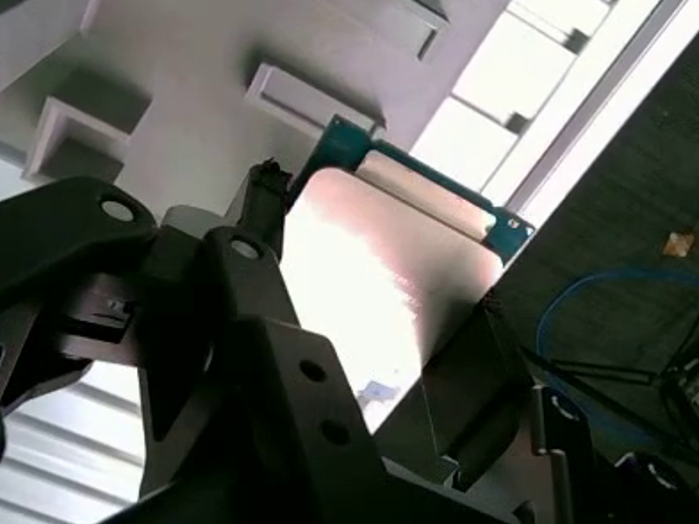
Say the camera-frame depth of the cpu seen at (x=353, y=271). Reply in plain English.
Looking through the camera, the cpu seen at (x=353, y=271) is about 148 millimeters away.
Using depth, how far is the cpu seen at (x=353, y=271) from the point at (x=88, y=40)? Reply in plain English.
The segment joining the cpu seen at (x=353, y=271) and the point at (x=88, y=40) has a length of 196 millimeters.
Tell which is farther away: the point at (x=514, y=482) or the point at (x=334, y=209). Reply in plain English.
Ranking the point at (x=514, y=482) and the point at (x=334, y=209) by depth, the farther comes out as the point at (x=334, y=209).
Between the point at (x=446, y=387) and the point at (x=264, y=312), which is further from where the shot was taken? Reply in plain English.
From the camera's viewpoint, the farther of the point at (x=264, y=312) and the point at (x=446, y=387) is the point at (x=446, y=387).
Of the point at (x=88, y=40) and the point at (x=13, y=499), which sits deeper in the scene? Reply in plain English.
Of the two, the point at (x=88, y=40) and the point at (x=13, y=499), the farther is the point at (x=13, y=499).
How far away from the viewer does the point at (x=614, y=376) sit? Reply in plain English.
The point at (x=614, y=376) sits 1293 millimeters from the camera.
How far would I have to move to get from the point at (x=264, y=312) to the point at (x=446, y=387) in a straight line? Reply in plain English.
The direct distance between the point at (x=264, y=312) and the point at (x=446, y=387) works out to 60 millimeters.
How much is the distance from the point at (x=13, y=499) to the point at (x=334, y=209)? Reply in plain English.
From the point at (x=13, y=499) to the point at (x=334, y=209) it is 397 millimeters.
